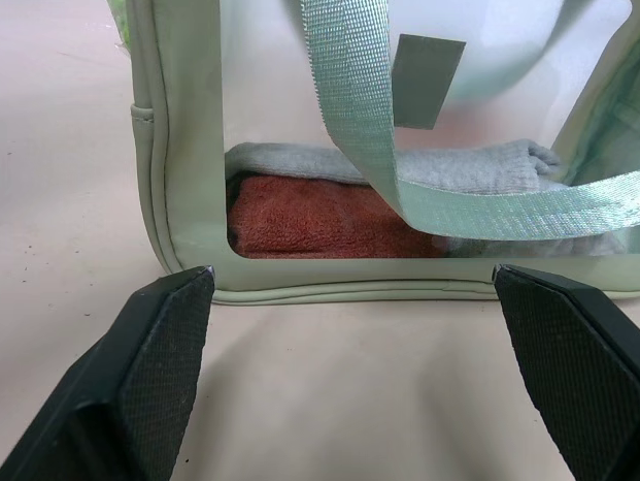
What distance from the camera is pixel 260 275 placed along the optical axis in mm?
159

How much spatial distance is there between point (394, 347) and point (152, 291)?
9.8cm

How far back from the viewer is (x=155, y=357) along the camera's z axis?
0.066m

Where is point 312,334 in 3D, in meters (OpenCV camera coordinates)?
(-0.003, 0.035, 0.151)

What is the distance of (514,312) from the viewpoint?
93mm

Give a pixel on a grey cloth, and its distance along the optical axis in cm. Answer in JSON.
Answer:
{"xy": [444, 167], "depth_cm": 17.4}

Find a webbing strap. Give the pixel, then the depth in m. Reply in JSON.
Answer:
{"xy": [351, 104], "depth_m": 0.108}

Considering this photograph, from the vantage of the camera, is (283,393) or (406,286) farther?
(406,286)

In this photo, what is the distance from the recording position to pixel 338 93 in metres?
0.107

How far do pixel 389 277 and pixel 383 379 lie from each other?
0.043 meters

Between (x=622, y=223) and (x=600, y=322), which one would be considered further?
(x=622, y=223)

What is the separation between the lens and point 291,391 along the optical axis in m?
0.131

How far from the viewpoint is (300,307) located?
159mm

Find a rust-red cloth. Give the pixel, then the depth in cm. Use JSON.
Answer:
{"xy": [321, 222], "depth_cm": 16.4}

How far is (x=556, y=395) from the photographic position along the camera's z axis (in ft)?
0.252

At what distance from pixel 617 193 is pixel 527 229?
0.129 feet

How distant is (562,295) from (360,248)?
0.094 meters

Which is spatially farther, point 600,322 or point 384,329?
point 384,329

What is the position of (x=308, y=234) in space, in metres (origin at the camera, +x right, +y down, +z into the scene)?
(-0.005, -0.002, 0.161)

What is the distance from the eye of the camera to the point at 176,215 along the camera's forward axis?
0.469 feet
